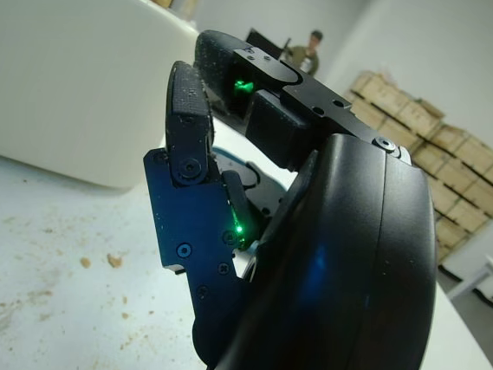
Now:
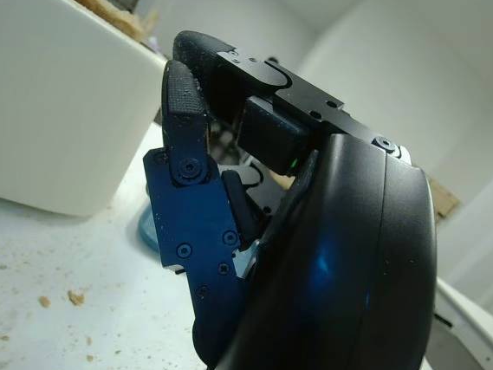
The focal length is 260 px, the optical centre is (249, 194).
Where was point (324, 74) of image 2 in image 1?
[373, 43]
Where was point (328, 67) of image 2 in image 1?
[378, 35]
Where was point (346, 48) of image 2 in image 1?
[398, 12]
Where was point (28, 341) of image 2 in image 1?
[69, 297]
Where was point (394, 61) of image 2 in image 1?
[456, 23]
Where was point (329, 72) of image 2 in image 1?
[379, 41]
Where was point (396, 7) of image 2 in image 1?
out of view
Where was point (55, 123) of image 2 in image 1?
[89, 94]
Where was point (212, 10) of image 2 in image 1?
out of view
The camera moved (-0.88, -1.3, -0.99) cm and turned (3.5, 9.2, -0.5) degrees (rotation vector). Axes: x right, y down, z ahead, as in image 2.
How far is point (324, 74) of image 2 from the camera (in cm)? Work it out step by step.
Match in image 1: (373, 43)
Lens distortion: small
Without the rotation = (373, 43) rotated by (-3.5, -9.2, 0.5) degrees = (323, 72)
Shift in y = 72 - 74 = -2 px, too small to triangulate
Depth by eye ≈ 352.2 cm
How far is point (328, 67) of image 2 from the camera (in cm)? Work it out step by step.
Match in image 1: (378, 35)
Lens distortion: small
Without the rotation = (378, 35) rotated by (-3.5, -9.2, 0.5) degrees = (327, 66)
Shift in x = 327 - 328 = -1 px, too small to triangulate
Depth by eye ≈ 349.6 cm
